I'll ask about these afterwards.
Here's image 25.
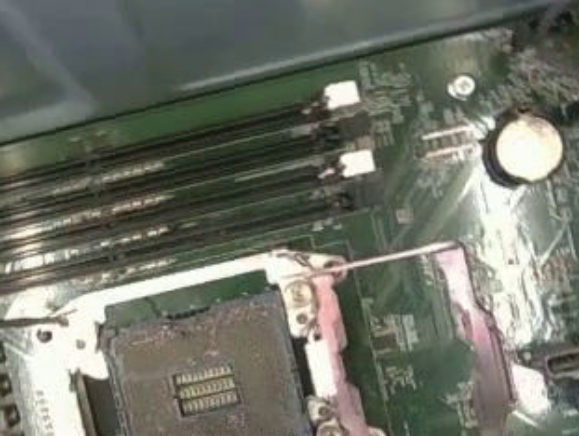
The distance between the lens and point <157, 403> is 22.7 cm.
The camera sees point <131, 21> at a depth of 16.6 cm.
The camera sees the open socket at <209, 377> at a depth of 22.9 cm.
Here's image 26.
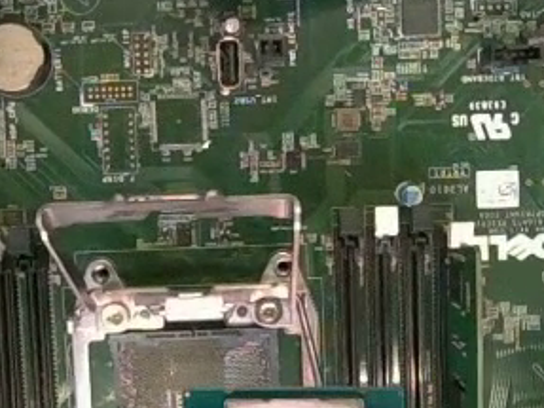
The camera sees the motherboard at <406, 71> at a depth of 23.2 cm.
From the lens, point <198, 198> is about 23.2 cm away.
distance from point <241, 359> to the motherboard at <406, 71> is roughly 10.2 cm
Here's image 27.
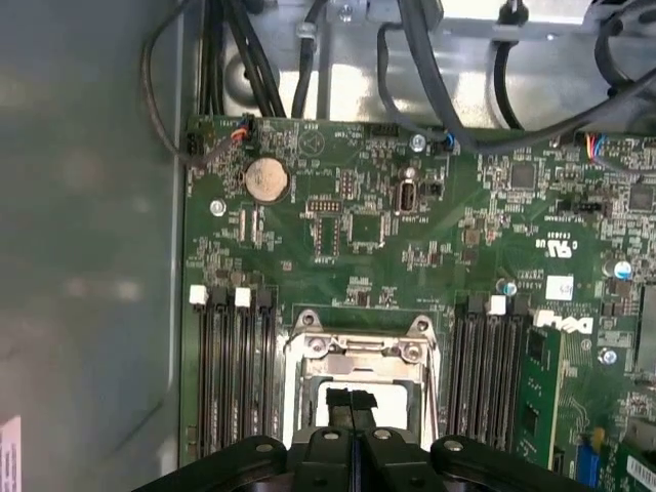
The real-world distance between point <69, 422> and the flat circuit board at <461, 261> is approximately 17.1 cm.
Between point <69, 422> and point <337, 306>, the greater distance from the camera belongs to point <337, 306>.
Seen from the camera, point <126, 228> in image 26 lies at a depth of 23.2 cm.
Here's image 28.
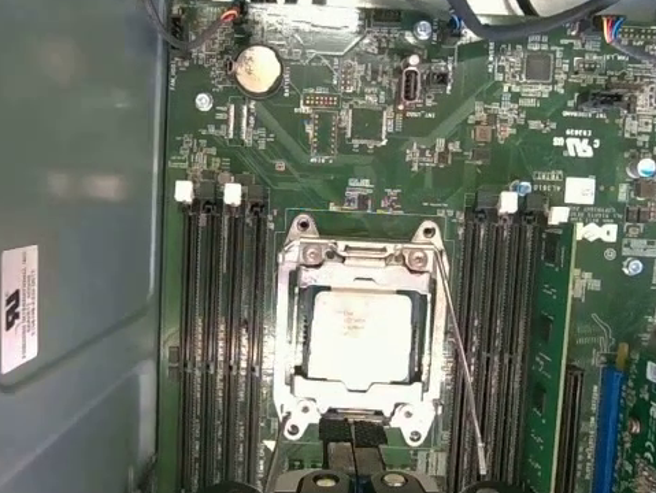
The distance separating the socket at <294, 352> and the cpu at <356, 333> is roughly 3.0 cm.
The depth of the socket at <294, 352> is 24.7 cm.
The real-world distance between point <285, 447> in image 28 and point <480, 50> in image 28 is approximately 20.2 cm.
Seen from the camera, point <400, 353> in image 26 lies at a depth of 23.4 cm.
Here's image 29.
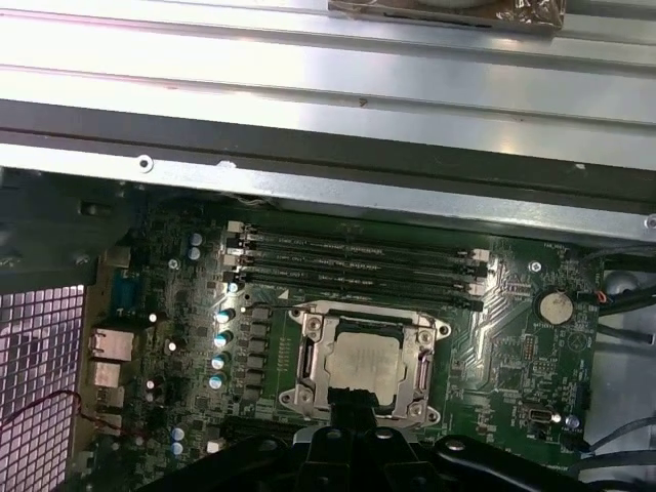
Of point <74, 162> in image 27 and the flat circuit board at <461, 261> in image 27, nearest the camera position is point <74, 162> in image 27.
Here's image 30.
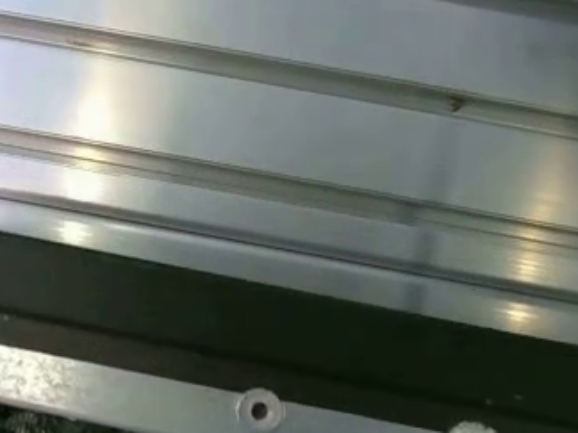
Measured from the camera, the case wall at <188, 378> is 7.5 cm away.
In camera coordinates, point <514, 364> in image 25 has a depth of 23.9 cm.
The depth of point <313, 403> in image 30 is 7.6 cm.
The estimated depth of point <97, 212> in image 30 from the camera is 25.3 cm.
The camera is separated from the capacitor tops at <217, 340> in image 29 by 25.6 cm.
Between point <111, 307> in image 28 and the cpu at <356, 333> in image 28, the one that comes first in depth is point <111, 307> in image 28.
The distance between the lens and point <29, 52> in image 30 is 25.4 cm.
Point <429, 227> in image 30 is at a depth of 26.1 cm.
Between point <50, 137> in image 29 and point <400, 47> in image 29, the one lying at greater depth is point <400, 47> in image 29.
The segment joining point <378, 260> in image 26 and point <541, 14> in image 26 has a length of 9.1 cm.
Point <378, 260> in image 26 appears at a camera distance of 23.0 cm.
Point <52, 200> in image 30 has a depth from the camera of 25.2 cm.
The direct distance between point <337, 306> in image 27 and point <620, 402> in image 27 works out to 15.2 cm.
